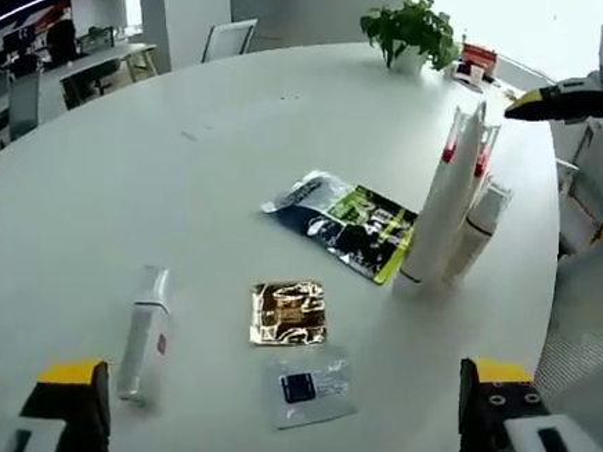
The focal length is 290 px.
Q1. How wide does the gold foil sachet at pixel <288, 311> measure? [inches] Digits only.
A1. 2.5

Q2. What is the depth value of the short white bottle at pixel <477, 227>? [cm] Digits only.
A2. 20.1

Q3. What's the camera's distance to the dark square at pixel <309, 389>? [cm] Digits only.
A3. 19.5

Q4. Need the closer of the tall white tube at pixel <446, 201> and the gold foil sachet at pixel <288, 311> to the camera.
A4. tall white tube

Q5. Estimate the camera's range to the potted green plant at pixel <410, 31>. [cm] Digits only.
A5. 74.0

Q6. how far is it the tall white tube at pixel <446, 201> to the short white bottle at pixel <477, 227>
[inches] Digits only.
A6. 2.6

